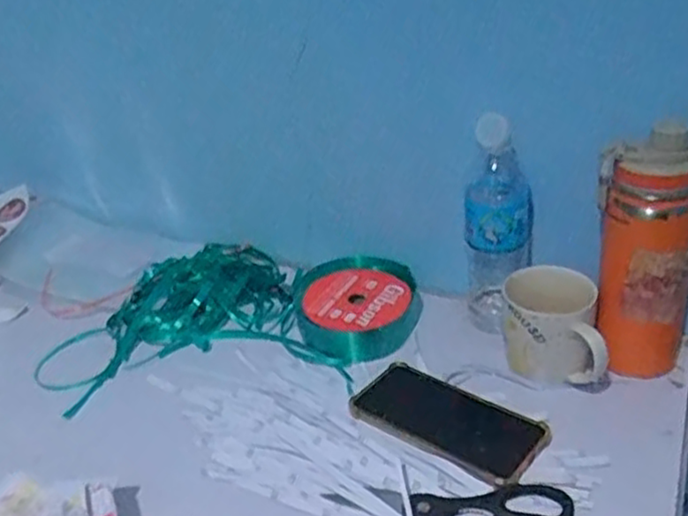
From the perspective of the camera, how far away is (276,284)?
2.744 ft

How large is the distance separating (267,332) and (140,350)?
136 millimetres

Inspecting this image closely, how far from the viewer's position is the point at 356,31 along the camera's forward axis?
2.236ft

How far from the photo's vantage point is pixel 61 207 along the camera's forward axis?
3.444 feet

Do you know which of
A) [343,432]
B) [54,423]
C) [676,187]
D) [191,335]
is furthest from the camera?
[191,335]

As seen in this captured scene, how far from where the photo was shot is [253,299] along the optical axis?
819 mm

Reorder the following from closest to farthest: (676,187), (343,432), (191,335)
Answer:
(676,187), (343,432), (191,335)

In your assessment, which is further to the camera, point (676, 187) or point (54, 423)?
point (54, 423)

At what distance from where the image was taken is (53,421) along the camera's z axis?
68.9cm

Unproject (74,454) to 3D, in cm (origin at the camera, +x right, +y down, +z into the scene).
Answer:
(-24.2, 17.7, 64.8)

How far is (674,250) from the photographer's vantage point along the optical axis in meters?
0.588

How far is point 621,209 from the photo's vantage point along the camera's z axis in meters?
0.583

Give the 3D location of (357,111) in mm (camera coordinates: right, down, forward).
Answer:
(15, -159, 765)

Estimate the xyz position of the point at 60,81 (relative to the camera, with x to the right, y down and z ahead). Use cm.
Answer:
(-37.4, -23.3, 95.3)

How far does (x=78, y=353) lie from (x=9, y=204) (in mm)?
330

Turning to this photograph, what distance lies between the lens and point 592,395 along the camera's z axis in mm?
641

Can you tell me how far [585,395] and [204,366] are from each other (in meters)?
0.382

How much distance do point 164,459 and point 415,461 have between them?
22.3 cm

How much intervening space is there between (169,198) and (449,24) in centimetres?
50.4

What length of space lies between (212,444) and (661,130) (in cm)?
46.8

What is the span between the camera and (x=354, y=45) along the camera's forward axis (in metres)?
0.699

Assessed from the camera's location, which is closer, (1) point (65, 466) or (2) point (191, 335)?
(1) point (65, 466)

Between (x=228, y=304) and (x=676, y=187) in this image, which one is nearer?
(x=676, y=187)
